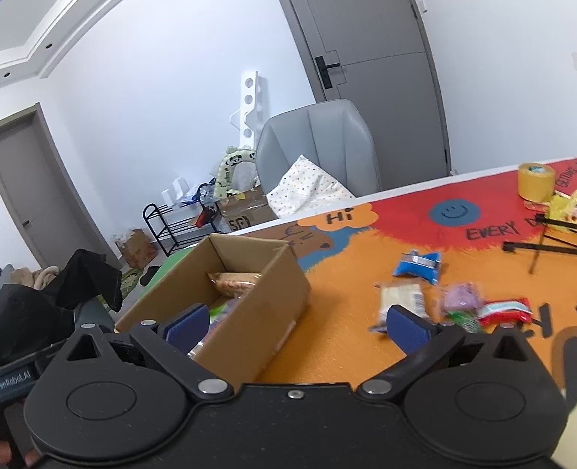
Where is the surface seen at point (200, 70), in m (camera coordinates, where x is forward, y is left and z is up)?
(1.723, 0.650, 1.194)

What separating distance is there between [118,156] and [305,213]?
2314 millimetres

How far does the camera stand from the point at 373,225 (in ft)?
1.604

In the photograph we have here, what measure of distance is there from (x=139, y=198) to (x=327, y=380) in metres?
2.596

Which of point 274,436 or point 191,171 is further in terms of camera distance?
point 191,171

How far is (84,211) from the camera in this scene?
2315mm

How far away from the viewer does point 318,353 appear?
30.6 cm

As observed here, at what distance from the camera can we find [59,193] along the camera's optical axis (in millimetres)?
2165

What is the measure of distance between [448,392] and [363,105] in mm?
1997

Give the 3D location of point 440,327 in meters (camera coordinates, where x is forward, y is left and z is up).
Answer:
(0.083, -0.052, -0.032)

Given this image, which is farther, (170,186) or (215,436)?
(170,186)

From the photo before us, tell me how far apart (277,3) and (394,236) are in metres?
1.864

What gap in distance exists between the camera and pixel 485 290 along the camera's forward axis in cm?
28.0

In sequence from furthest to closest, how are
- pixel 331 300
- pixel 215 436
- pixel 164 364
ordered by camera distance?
pixel 331 300 > pixel 164 364 > pixel 215 436

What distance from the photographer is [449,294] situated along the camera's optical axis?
0.275 m

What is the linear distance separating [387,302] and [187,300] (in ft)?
0.911

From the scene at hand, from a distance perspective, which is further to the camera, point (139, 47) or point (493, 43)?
point (139, 47)

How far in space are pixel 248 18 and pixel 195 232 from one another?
1792mm

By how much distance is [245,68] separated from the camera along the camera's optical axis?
169.5 cm

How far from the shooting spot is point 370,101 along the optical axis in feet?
5.663

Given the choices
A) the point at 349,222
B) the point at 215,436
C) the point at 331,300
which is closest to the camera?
the point at 215,436

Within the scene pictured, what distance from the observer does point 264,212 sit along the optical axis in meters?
1.923

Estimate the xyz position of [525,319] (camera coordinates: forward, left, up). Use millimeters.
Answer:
(215, -259, -92)
